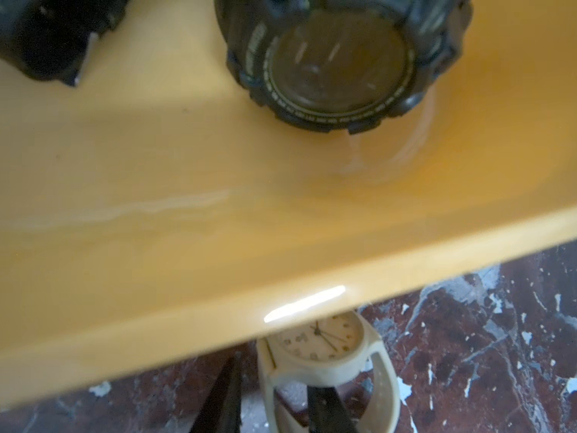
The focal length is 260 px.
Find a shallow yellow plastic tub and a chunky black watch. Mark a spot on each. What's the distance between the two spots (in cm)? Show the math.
Shallow yellow plastic tub: pixel (127, 214), depth ~ 8.0 cm
Chunky black watch: pixel (340, 64), depth ~ 6.8 cm
Difference in the image plane ~ 7.3 cm
Depth difference = 8.0 - 6.8 = 1.2 cm
Distance = sqrt(difference in the image plane**2 + depth difference**2) = sqrt(7.3**2 + 1.2**2) = 7.4 cm
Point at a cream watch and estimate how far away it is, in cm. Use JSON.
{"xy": [318, 354], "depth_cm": 7.6}
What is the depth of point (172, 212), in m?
0.082
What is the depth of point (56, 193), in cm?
7.6
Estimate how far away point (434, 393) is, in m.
0.128
